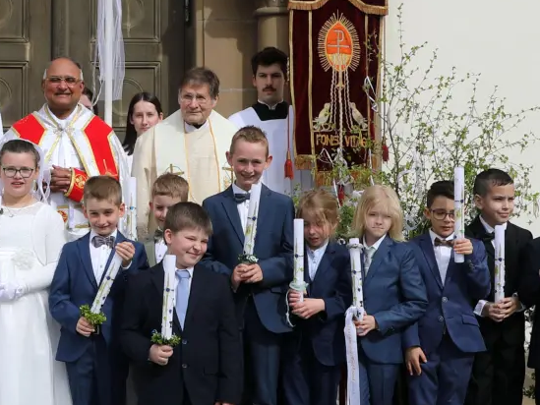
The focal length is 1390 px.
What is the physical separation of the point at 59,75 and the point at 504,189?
2226 millimetres

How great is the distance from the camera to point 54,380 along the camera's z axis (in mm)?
5708

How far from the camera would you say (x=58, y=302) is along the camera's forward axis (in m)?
5.64

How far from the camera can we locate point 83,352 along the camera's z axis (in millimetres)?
5632

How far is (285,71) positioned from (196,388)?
3.22m

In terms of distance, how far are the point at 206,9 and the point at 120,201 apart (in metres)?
3.21

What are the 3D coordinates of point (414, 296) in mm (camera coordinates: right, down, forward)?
(592, 388, 5781)

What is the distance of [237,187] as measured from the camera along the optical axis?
599cm

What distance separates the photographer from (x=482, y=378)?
19.4 ft

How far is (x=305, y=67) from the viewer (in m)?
8.07

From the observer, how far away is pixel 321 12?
8.16 m

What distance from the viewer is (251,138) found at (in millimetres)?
5875

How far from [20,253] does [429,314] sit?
1.75 metres

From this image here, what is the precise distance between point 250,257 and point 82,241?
70 cm

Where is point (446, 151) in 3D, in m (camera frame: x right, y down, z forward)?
(1.04, -0.30, 8.43)

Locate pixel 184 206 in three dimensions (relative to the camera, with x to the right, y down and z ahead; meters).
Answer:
(-0.33, 0.02, 5.38)

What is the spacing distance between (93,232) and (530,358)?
1.90 meters

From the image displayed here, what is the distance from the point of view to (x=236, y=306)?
5.69 m
